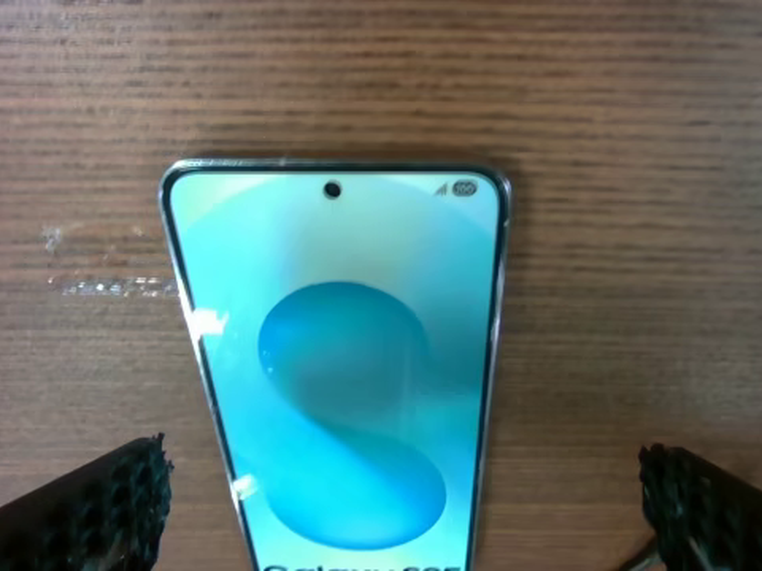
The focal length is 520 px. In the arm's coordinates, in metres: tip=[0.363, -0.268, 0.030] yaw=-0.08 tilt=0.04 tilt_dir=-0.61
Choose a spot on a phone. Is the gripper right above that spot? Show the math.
Phone: pixel (340, 256)
Spot straight below the gripper: (408, 365)
Error right in the image ≈ -0.015 m
Error up in the image ≈ 0.029 m
Image right, in the arm's axes = (cos(yaw), sin(yaw)) = (cos(-0.08), sin(-0.08)) = (0.997, -0.080)
Image up, in the arm's axes = (-sin(yaw), cos(yaw)) = (0.080, 0.997)
Move = error right * image right + error up * image up = -0.015 * (0.997, -0.080) + 0.029 * (0.080, 0.997) = (-0.013, 0.030) m
Goal = tip + move = (0.363, -0.268) + (-0.013, 0.030) = (0.350, -0.238) m
Distance to move = sqrt((-0.013)^2 + 0.030^2) = 0.033 m
Lined up (within 0.02 m)? 0.033 >= 0.02, so no
